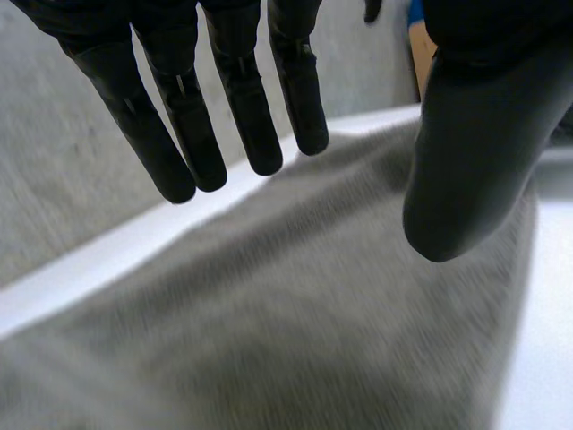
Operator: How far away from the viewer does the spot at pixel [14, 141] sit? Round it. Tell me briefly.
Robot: It's roughly 53 centimetres from the lens.
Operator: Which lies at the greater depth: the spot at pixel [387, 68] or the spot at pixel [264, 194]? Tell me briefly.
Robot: That would be the spot at pixel [387, 68].
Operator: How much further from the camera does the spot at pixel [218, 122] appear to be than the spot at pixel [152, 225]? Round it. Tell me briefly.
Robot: 22 centimetres.
